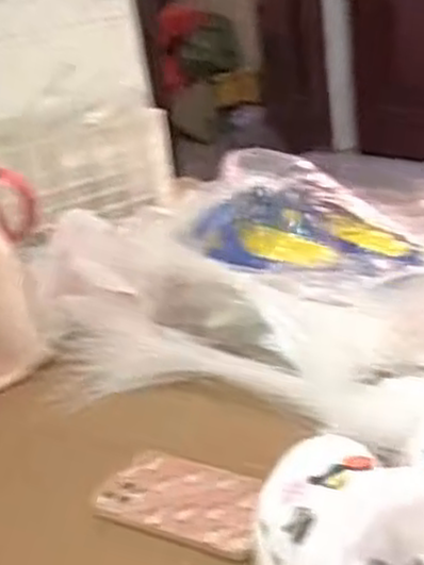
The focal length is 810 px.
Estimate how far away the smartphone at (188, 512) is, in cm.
68.2
